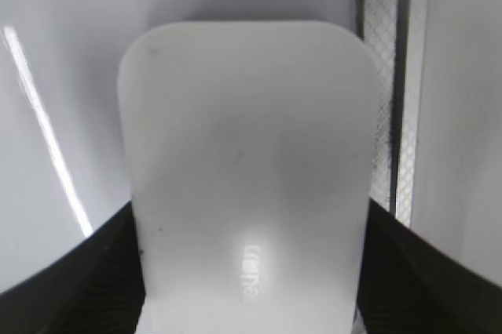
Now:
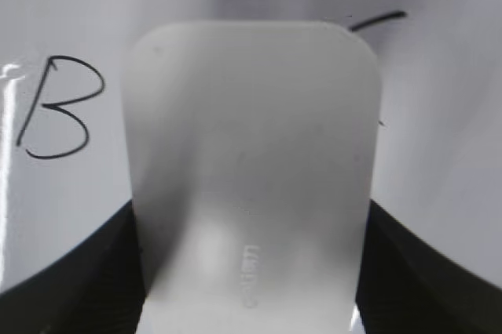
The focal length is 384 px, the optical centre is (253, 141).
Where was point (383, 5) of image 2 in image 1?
out of view
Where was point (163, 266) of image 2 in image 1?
moved
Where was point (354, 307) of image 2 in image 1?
moved
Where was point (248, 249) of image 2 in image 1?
moved
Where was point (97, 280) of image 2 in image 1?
on the gripper
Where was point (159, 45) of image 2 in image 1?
moved
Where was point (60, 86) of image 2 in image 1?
out of view
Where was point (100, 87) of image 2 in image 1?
out of view
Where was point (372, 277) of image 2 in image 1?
on the gripper
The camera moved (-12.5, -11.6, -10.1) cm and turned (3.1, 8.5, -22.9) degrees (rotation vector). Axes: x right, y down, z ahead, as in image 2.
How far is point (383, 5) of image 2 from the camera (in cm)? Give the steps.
In image 1: out of view, so can't triangulate
Depth ≈ 16.8 cm
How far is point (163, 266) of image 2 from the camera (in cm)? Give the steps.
In image 1: it moved, so can't triangulate
Depth ≈ 10.9 cm
